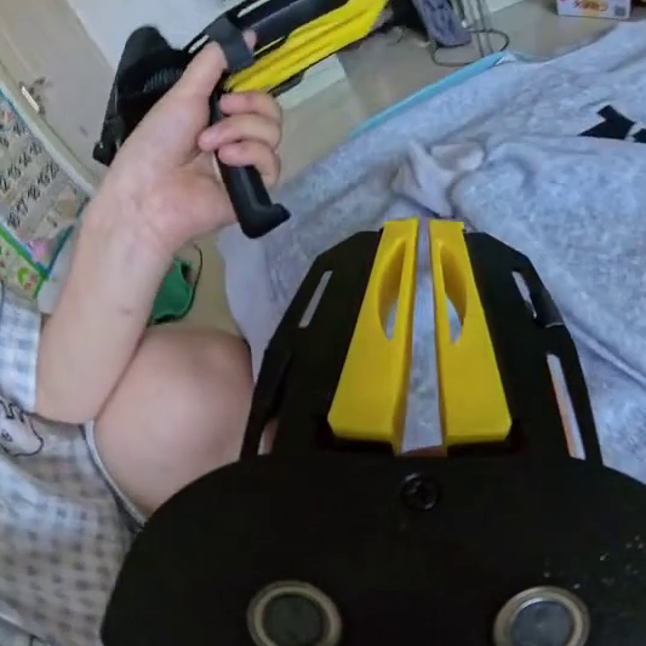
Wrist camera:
<question>What is the true 3D distance from the point at 638,219 to the point at 393,89, in meters?</question>
<answer>2.313 m</answer>
<question>Quick one: the point at 312,472 or the point at 419,73, which is farther out from the camera?</question>
<answer>the point at 419,73</answer>
<question>How far is the point at 605,123 from where the picture was taken, in meters?</question>
<answer>0.298 m</answer>
<question>how far between the point at 638,455 and the point at 419,73
Give it in meters.</question>
<answer>2.543 m</answer>
